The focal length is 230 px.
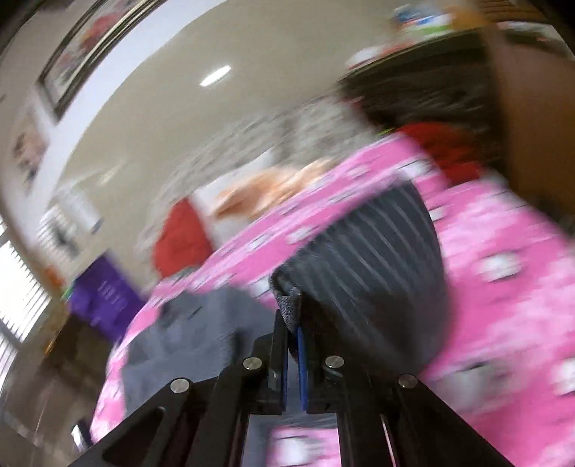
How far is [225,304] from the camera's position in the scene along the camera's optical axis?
38.7 cm

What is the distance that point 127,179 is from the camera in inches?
47.56

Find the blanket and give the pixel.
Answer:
(512, 291)

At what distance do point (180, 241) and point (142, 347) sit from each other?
0.578 m

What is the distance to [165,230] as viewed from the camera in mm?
991

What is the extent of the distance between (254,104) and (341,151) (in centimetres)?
53.8

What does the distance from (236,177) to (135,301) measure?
0.666m

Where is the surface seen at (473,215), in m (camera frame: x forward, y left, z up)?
(0.228, -0.235, 0.030)

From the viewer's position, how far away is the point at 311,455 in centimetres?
16.7

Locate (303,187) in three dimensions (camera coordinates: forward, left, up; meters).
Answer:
(0.697, -0.048, 0.140)

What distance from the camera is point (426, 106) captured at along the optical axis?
0.579 metres

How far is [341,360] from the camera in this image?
7.2cm

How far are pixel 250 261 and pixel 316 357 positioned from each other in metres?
0.408

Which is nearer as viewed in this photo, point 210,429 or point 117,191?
point 210,429

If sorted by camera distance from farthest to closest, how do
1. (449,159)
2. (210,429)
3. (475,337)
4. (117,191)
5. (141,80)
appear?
1. (117,191)
2. (141,80)
3. (449,159)
4. (475,337)
5. (210,429)

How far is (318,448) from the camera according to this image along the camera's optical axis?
0.561 feet

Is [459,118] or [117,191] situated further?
[117,191]

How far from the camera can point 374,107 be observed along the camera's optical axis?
0.939 metres
